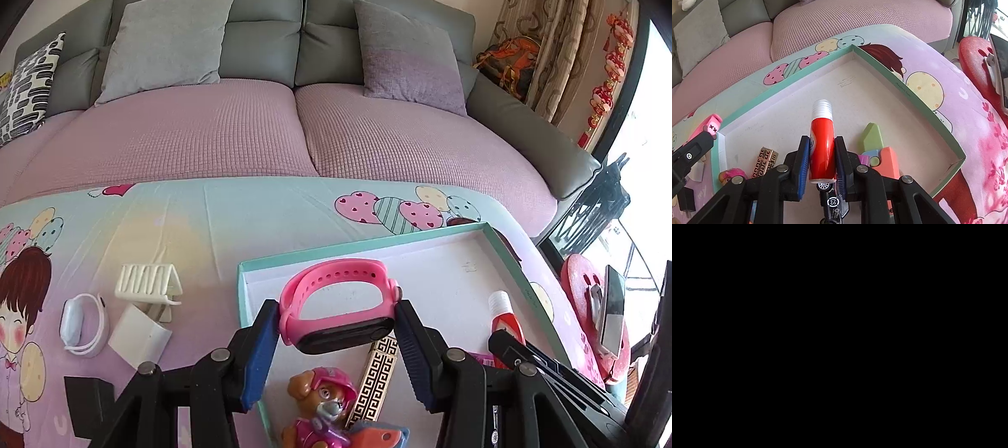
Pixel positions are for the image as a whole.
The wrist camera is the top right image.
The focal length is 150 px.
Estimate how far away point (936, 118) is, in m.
0.123
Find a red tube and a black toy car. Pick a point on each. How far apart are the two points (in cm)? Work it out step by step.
Red tube: pixel (821, 141), depth ≈ 10.8 cm
Black toy car: pixel (833, 209), depth ≈ 10.4 cm
Offset across the image ≈ 6.4 cm
Depth offset = 10.8 - 10.4 = 0.4 cm
Distance = sqrt(offset across the image^2 + depth offset^2) = sqrt(6.4^2 + 0.4^2) = 6.4 cm
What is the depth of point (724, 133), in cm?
23.1
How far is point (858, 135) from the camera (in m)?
0.169
